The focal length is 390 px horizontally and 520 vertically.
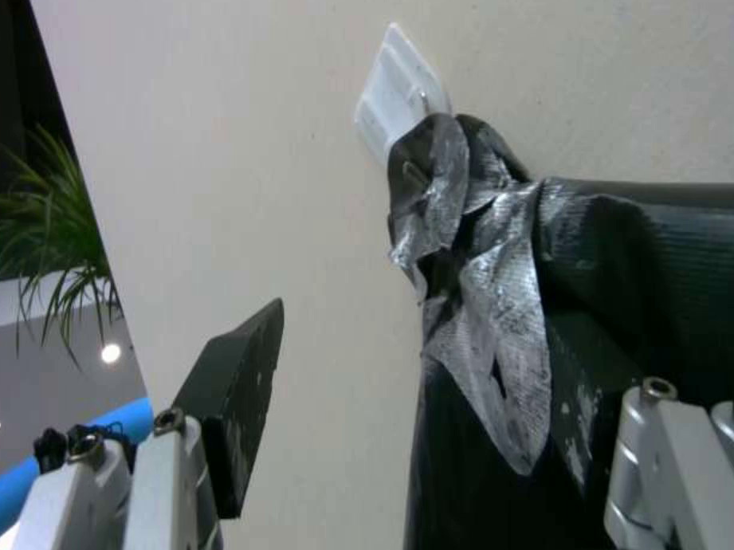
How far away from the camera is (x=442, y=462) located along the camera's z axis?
0.565ft

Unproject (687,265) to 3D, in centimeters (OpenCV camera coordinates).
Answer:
(8.6, -0.2, 10.3)

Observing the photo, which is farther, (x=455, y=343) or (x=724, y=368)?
(x=455, y=343)

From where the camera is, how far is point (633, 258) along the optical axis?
112 millimetres

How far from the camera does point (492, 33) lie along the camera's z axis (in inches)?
6.24

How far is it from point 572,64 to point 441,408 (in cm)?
11.3

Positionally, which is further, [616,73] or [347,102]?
[347,102]

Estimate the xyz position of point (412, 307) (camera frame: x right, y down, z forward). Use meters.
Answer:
(0.024, 0.013, 0.207)

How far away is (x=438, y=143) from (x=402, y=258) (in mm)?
37

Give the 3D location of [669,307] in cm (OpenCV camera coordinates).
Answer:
(8.5, 0.7, 10.8)

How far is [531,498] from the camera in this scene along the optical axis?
0.152 m

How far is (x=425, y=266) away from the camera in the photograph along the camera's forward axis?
0.157 metres

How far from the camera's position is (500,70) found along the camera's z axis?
0.521 feet

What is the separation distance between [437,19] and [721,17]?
0.329 ft

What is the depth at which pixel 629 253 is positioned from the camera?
113 millimetres

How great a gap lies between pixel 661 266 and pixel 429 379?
0.299 feet

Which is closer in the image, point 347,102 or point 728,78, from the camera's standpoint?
point 728,78

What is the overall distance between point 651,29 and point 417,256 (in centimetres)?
9.4

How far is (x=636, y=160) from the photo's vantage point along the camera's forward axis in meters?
0.131

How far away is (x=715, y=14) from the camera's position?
4.43 inches

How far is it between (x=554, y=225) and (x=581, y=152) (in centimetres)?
3.2

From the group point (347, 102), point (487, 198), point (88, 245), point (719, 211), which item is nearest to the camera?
point (719, 211)

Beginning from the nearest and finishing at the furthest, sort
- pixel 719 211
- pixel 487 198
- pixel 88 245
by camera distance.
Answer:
pixel 719 211
pixel 487 198
pixel 88 245
